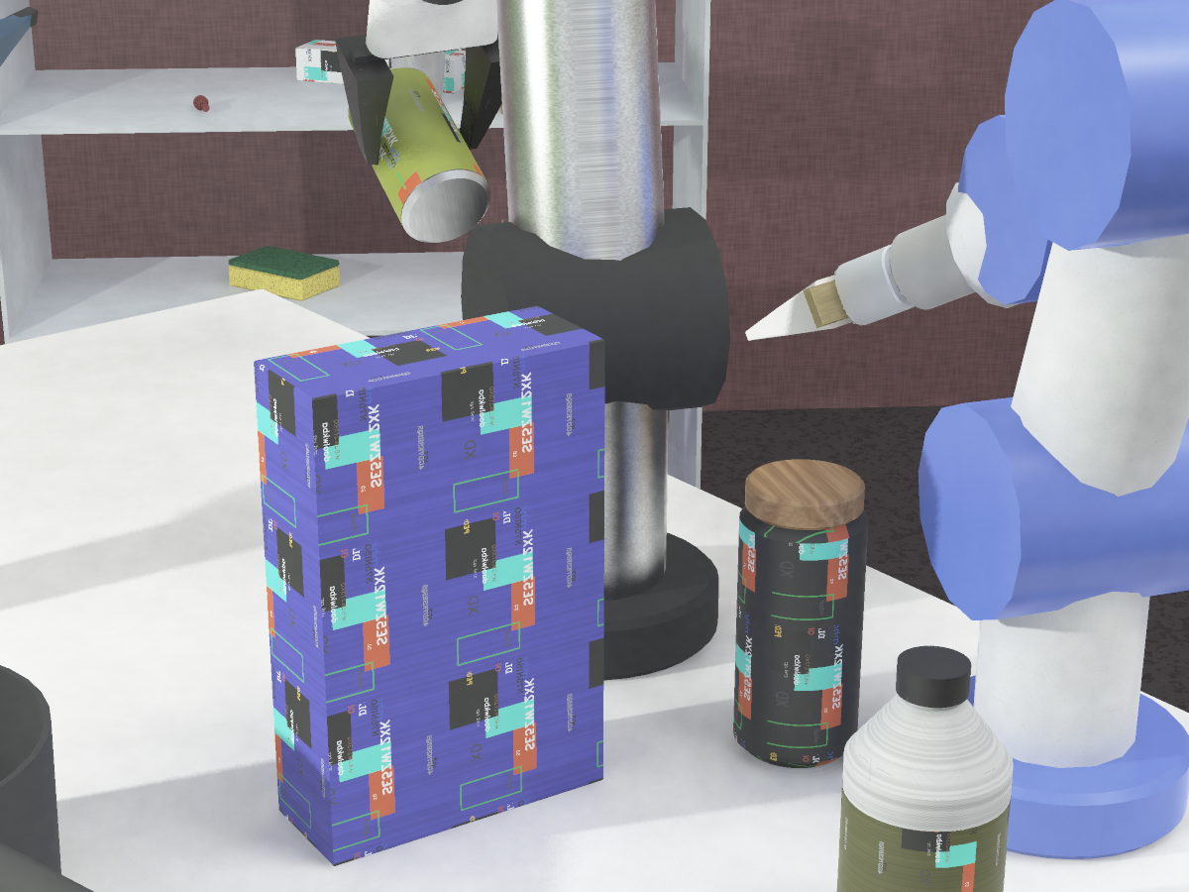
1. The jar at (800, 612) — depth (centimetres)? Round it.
109 centimetres
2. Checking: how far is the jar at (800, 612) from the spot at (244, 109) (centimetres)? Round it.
141 centimetres
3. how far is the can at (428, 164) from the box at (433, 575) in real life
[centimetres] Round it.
57 centimetres
